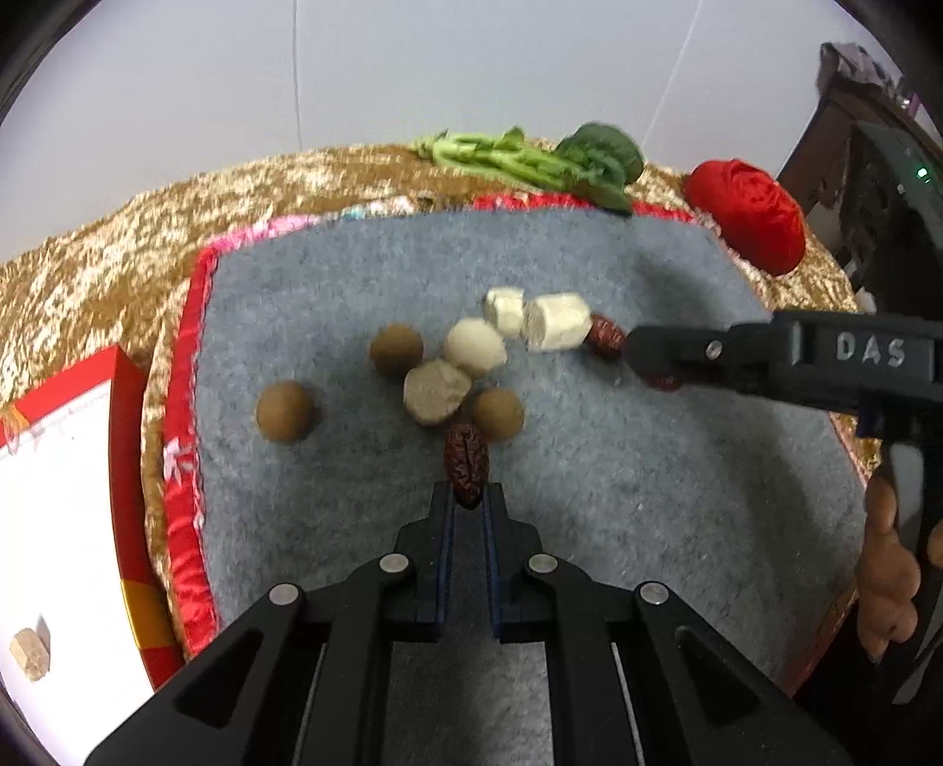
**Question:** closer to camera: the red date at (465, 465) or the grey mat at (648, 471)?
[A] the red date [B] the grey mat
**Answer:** A

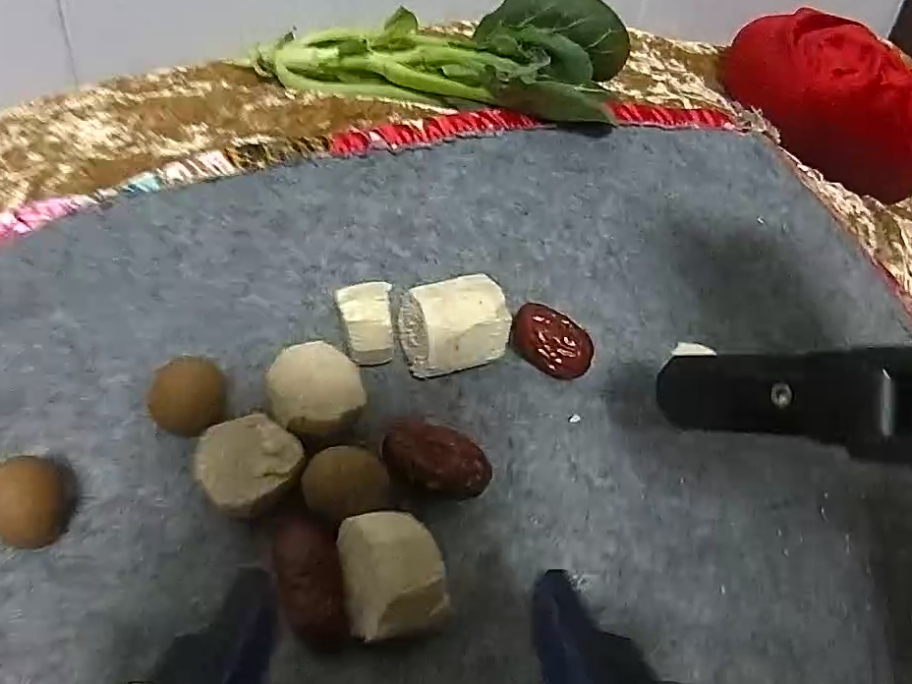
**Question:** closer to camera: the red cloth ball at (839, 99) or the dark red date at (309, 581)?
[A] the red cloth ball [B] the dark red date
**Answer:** B

